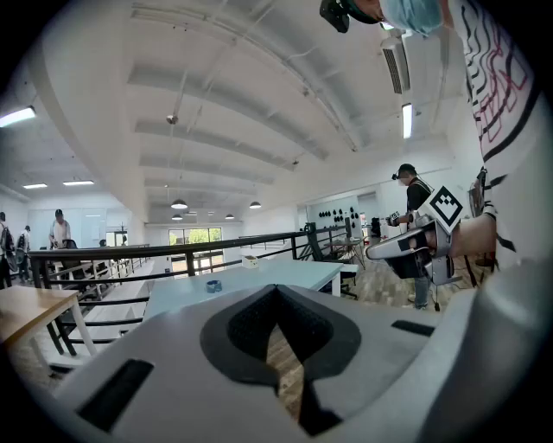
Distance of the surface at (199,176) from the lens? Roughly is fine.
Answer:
about 476 cm
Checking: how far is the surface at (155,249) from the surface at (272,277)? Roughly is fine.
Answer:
about 96 cm
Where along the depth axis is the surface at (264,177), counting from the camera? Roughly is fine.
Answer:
about 624 cm
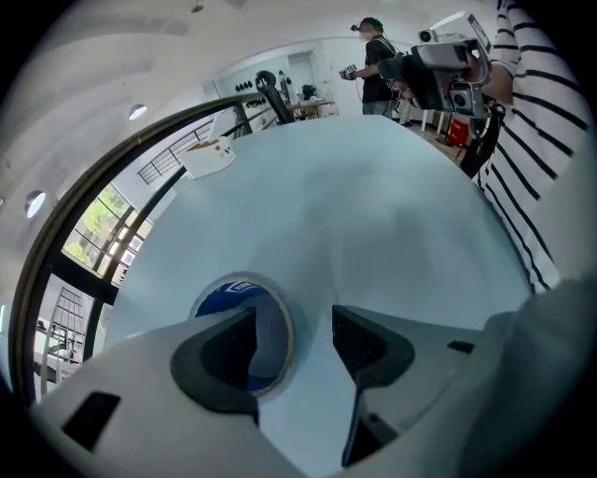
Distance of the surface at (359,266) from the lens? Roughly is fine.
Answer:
about 14 cm
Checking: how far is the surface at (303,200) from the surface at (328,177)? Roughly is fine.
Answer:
about 7 cm
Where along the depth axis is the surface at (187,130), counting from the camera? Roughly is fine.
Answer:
about 318 cm
